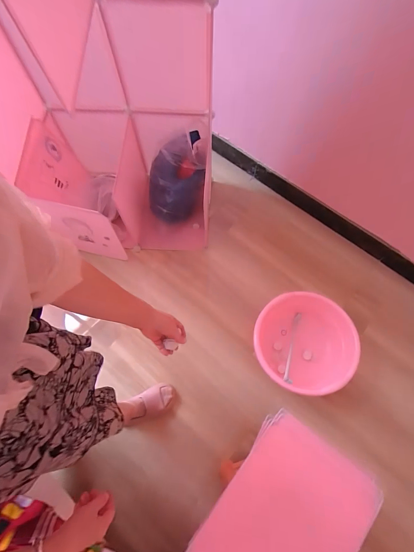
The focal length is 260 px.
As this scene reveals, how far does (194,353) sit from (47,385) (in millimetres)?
687

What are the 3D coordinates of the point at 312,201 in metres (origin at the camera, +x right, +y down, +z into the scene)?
(0.545, -0.366, 1.401)

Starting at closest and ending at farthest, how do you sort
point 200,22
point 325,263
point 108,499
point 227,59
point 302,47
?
point 108,499, point 302,47, point 200,22, point 227,59, point 325,263

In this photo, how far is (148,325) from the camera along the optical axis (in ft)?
1.679

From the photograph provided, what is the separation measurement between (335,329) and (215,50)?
1.143 m

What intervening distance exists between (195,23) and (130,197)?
32.20 inches

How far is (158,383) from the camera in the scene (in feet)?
3.427

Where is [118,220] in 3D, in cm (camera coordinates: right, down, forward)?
(-42.5, -24.5, 129.1)

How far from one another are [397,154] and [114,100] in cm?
124.1

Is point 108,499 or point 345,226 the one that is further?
point 345,226

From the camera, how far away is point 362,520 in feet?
2.135

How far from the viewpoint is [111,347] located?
112.5 centimetres

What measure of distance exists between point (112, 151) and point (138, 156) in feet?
0.419

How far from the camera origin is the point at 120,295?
1.471 feet

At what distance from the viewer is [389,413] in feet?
3.419

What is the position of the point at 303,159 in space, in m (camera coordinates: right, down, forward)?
(0.442, -0.515, 1.268)

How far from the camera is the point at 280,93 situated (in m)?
1.045

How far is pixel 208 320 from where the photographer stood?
3.667 feet

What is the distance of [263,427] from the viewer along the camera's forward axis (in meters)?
0.736

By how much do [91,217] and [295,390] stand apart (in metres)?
1.008

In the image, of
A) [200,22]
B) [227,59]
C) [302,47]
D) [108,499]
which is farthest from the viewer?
[227,59]

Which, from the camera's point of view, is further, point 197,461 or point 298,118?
point 298,118

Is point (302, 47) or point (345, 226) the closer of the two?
point (302, 47)
